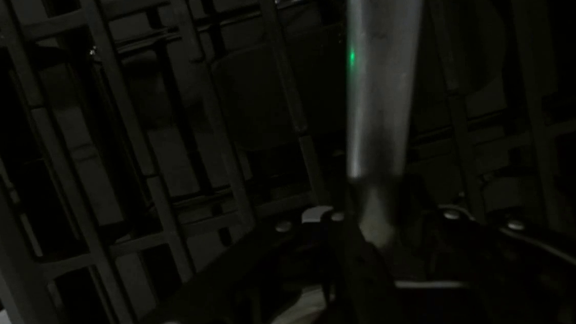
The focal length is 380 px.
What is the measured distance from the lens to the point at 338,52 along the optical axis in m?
0.26

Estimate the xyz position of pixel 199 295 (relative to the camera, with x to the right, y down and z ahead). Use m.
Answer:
(-0.021, 0.032, 0.091)

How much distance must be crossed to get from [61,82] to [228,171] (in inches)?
5.54

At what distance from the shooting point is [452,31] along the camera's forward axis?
0.753ft

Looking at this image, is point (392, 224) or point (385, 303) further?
point (392, 224)

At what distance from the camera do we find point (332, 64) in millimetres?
263

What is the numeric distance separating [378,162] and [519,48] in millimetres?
159

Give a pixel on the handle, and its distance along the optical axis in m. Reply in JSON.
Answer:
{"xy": [383, 71], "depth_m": 0.131}

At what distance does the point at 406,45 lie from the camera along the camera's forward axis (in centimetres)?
12.8

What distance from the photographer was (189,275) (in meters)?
0.26

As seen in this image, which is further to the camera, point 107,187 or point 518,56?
point 107,187

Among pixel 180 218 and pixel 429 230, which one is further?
pixel 180 218

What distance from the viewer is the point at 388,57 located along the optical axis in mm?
129

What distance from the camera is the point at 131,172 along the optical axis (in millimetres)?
299

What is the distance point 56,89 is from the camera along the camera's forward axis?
27.5cm

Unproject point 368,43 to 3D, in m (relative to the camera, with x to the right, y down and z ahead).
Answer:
(0.028, -0.041, 0.129)

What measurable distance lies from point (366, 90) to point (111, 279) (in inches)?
8.56

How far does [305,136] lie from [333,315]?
0.16 meters
